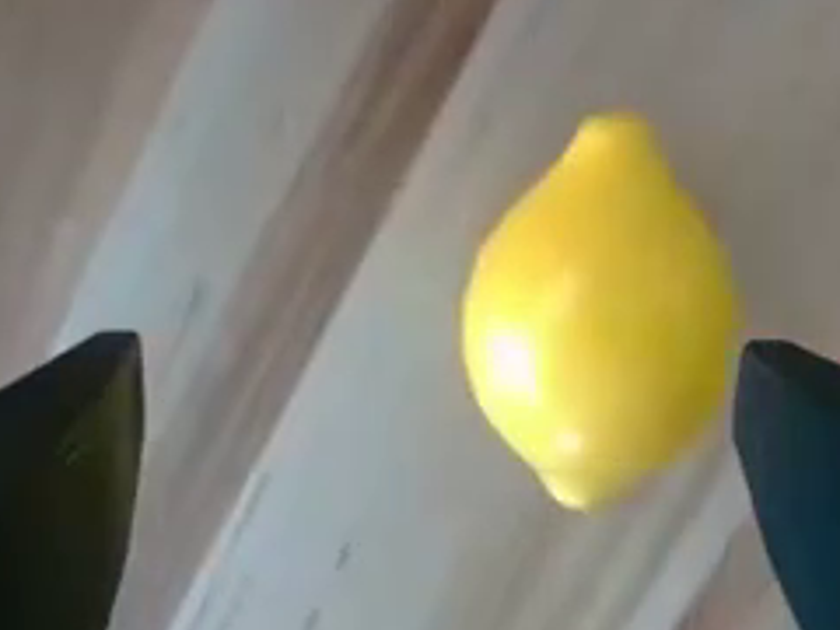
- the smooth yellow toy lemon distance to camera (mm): 170
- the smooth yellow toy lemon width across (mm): 46
